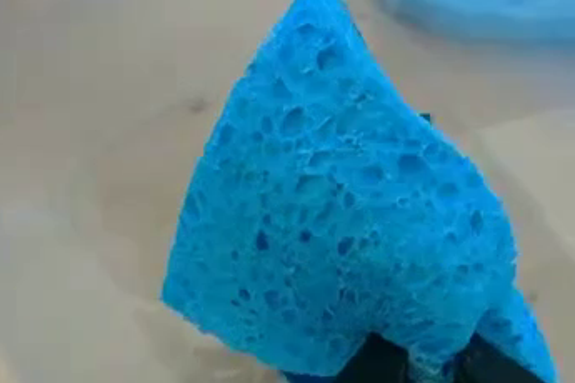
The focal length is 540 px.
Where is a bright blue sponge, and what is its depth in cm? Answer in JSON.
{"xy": [329, 193], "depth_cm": 8.9}
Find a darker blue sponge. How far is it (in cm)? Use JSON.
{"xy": [534, 343], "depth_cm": 10.2}
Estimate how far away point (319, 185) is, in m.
0.090
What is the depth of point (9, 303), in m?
0.161
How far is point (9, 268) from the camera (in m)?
0.163
